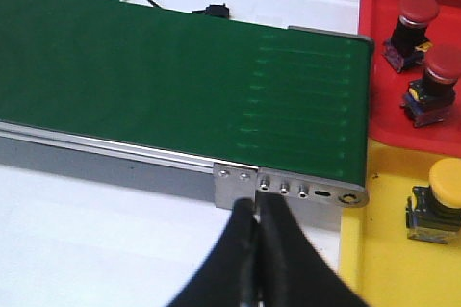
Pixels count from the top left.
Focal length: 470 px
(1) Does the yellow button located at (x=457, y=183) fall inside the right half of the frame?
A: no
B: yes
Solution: B
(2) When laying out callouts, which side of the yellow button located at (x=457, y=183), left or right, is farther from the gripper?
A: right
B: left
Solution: A
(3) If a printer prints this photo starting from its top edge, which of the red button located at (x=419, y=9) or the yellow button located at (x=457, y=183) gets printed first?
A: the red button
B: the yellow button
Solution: A
